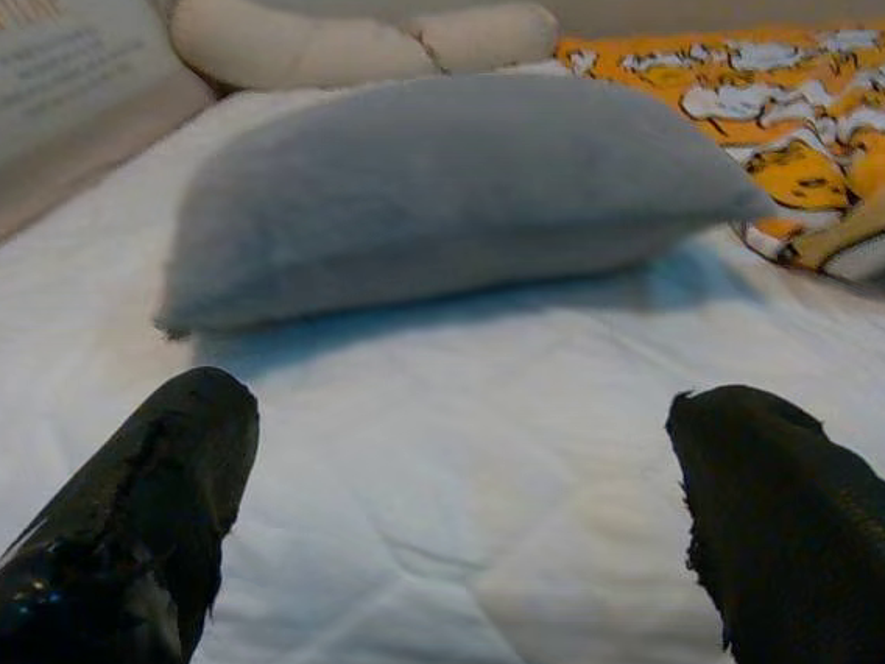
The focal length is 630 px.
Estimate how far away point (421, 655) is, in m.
0.326
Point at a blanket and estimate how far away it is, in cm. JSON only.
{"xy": [809, 105], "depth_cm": 74.6}
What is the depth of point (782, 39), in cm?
112.1
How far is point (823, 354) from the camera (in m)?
0.396
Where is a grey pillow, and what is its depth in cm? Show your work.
Pixel: (421, 189)
Edge pixels: (179, 227), (712, 144)
Size in pixels = sqrt((712 - 179)**2 + (227 - 144)**2) = 539 px
Real size ~ 35.0 cm
Distance = focal length * real size / size in pixels = 630 * 35.0 / 539 = 40.9 cm
